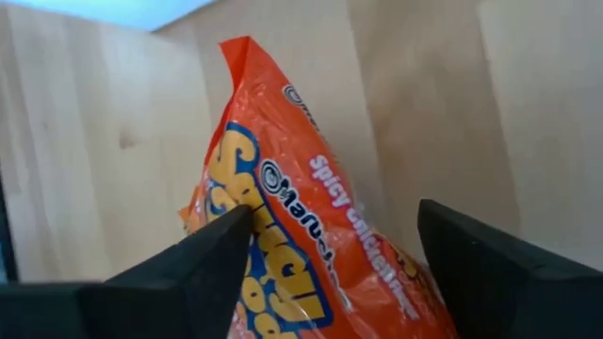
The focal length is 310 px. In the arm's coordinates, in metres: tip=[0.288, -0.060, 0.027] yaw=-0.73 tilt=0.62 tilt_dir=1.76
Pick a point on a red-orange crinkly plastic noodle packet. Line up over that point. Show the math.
Red-orange crinkly plastic noodle packet: pixel (311, 234)
Spot straight below the gripper: (329, 219)
Offset right in the image: about 0.002 m
Offset up in the image: about -0.002 m
Image right, in the arm's axes = (cos(yaw), sin(yaw)) = (cos(-0.73), sin(-0.73)) = (0.745, -0.667)
Image up, in the arm's axes = (-sin(yaw), cos(yaw)) = (0.667, 0.745)
Move = offset right * image right + offset up * image up = 0.002 * (0.745, -0.667) + (-0.002) * (0.667, 0.745) = (0.000, -0.003) m
Goal = tip + move = (0.288, -0.060) + (0.000, -0.003) = (0.288, -0.063) m
Distance to move = sqrt(0.000^2 + (-0.003)^2) = 0.003 m
Already lined up (within 0.02 m)? 0.003 < 0.02, so yes
